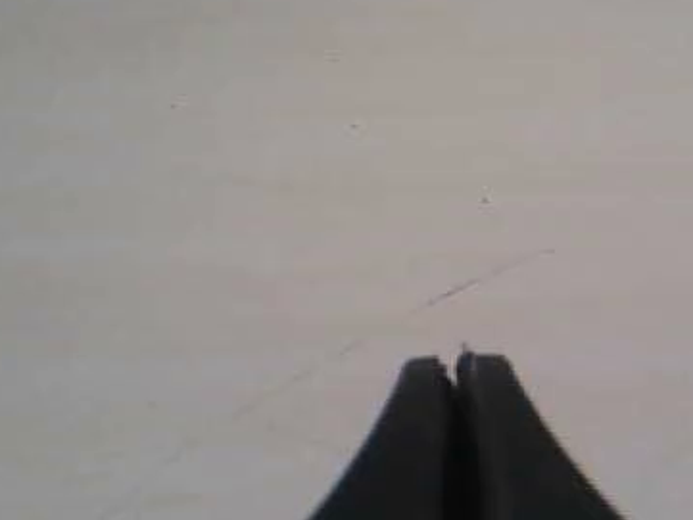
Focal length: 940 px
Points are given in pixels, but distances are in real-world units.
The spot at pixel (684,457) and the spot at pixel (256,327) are 17 cm apart.
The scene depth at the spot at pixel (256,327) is 39 cm.
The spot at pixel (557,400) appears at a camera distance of 34 cm.
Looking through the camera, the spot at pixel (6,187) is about 48 cm away.
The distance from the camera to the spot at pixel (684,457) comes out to 32 cm.
